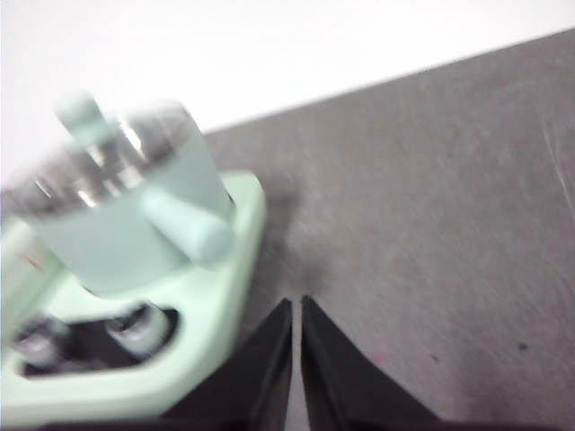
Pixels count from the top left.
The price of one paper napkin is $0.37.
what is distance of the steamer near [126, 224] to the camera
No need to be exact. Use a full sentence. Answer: The range from the camera to the steamer near [126, 224] is 294 mm.
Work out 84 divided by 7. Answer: 12
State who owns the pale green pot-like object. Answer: I can't tell who owns it from the photo.
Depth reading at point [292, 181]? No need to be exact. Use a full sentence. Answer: Point [292, 181] lies at roughly 511 mm from the camera.
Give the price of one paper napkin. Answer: $0.37
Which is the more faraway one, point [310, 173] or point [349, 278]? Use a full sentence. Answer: Depth comparison of point [310, 173] and point [349, 278]: the farther is point [310, 173].
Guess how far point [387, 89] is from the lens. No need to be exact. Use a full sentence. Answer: The depth of point [387, 89] is 660 mm.
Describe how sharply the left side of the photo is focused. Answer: The left side of the photo looks blurry.
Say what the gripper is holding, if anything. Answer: The gripper doesn't appear to be holding anything.
